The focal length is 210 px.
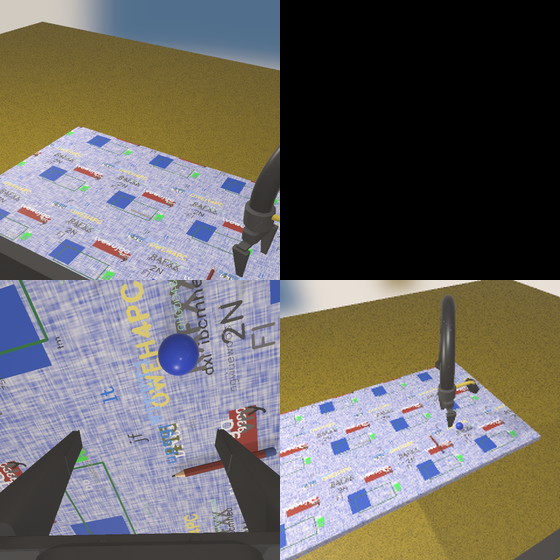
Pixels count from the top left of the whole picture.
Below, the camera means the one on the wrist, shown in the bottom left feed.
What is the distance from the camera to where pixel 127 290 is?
0.562ft

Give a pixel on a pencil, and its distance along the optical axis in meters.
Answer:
(219, 464), 0.234 meters

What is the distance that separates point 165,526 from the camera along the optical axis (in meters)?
0.294

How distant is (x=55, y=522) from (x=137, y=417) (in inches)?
7.73

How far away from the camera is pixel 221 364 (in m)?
0.193

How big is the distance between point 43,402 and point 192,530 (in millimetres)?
254

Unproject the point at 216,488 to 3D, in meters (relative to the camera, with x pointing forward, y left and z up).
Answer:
(0.259, -0.095, -0.084)

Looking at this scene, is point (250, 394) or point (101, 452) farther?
point (101, 452)

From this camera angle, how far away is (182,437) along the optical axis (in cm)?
22.9

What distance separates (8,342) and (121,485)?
188mm

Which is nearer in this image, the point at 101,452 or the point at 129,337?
the point at 129,337

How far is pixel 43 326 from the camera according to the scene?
18.7 cm

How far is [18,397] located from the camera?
8.57 inches

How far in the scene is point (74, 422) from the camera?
227mm

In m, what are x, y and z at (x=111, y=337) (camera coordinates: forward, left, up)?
(0.188, 0.025, 0.072)

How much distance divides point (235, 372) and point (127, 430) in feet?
0.399

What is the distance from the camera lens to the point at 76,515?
29.0cm

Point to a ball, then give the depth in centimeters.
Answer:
[178, 354], 15.9 centimeters

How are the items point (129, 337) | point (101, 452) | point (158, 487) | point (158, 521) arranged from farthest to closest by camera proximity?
point (158, 521) → point (158, 487) → point (101, 452) → point (129, 337)
